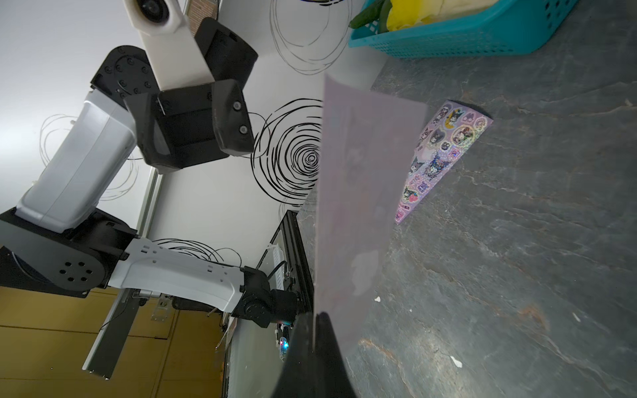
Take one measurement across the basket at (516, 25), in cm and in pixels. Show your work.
Real size ≈ 32.0 cm
Opposite edges: (352, 32), (558, 25)
Size in pixels = √((558 - 352)² + (32 - 25)²) = 206 px
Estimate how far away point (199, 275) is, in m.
0.393
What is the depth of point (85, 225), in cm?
31.8
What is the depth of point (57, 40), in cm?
43.7
